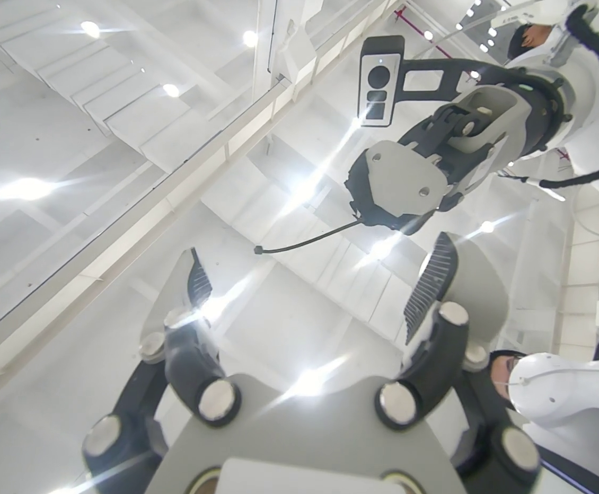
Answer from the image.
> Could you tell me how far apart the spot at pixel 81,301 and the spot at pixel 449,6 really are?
Around 9.82 metres, point to point.
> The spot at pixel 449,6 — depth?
The spot at pixel 449,6 sits about 5.33 metres away.
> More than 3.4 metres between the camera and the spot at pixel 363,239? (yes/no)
Yes
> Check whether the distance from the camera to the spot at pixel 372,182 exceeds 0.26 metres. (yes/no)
No
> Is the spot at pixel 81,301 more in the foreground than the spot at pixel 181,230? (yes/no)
Yes
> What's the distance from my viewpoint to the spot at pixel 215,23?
Close to 4.45 metres.
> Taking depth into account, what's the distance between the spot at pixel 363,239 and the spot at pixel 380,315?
Best guess: 1.64 metres.
